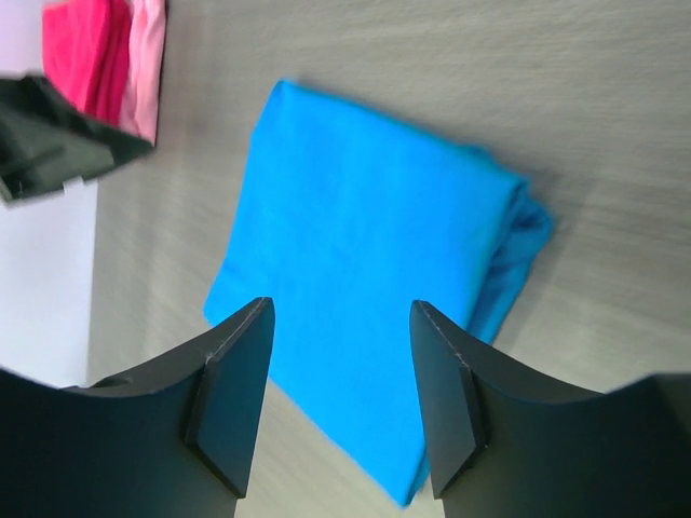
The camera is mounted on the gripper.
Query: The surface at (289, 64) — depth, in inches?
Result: Depth: 13.4 in.
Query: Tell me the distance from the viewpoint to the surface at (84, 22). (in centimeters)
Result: 51.3 cm, roughly.
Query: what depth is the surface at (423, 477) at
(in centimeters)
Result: Roughly 24.8 cm from the viewpoint.
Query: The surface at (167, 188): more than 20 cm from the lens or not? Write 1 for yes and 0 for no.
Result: 1
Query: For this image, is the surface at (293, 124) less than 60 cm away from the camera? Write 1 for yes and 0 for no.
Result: 1
